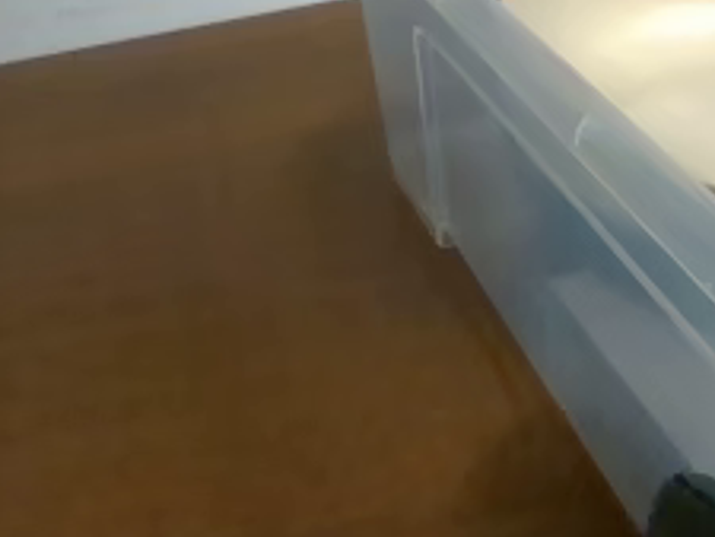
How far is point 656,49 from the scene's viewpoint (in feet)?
1.398

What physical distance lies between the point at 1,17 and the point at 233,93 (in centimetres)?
16.3

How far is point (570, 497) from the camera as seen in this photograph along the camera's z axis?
1.038 feet

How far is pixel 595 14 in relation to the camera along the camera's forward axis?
41.1 cm

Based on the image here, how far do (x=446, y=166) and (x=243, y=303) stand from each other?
9.1cm

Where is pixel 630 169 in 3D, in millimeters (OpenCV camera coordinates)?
(51, -19, 209)

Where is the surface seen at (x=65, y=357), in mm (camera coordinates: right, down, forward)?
(-109, 33, 376)

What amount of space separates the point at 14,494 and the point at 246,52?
31.9 cm

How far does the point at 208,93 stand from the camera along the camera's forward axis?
53.7cm

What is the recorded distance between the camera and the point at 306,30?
1.930ft

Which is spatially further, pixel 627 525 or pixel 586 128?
pixel 627 525

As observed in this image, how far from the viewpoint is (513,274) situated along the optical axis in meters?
0.359

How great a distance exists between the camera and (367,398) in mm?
351

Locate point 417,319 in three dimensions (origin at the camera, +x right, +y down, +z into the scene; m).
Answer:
(0.019, 0.017, 0.382)

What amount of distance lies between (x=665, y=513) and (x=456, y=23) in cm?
19.2

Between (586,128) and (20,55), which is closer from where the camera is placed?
(586,128)

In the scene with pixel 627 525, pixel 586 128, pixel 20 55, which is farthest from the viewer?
pixel 20 55

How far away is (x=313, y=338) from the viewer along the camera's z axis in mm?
378

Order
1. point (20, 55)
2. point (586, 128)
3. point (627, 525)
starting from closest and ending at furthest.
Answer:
1. point (586, 128)
2. point (627, 525)
3. point (20, 55)

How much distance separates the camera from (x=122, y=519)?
12.41 inches

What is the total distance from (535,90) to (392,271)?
175 mm

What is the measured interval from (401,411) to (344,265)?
8.0 centimetres
